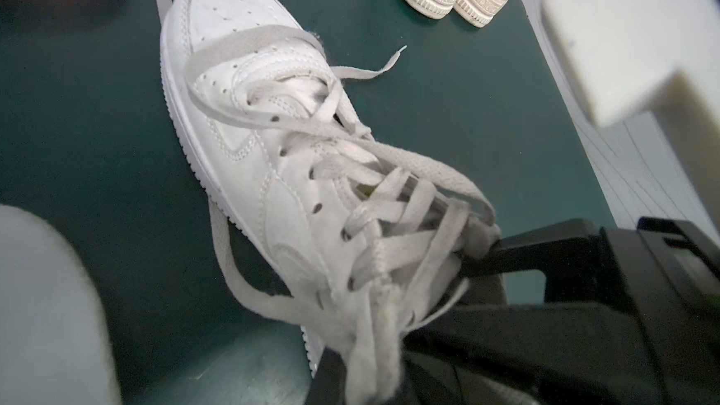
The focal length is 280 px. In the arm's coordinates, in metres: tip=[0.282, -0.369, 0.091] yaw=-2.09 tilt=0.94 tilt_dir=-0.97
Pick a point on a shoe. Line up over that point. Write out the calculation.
Shoe: at (335, 202)
Going straight down, the gripper lands at: (294, 321)
Error right in the picture ≈ -0.017 m (measured in the arm's xy plane; from this camera angle, the point appears right of the landing spot)
Error up in the picture ≈ 0.041 m
Picture right, in the arm's axes = (cos(yaw), sin(yaw)) = (cos(-2.09), sin(-2.09)) = (-0.496, -0.868)
Picture up, in the arm's axes = (-sin(yaw), cos(yaw)) = (0.868, -0.496)
Move = error right × picture right + error up × picture up = -0.017 × (-0.496, -0.868) + 0.041 × (0.868, -0.496) = (0.044, -0.006) m
Goal = tip + move = (0.282, -0.369) + (0.044, -0.006) = (0.326, -0.375) m
Distance to move = √(0.044² + (-0.006)²) = 0.044 m
Lined up before moving (within 0.02 m)? 0.044 ≥ 0.02, so no
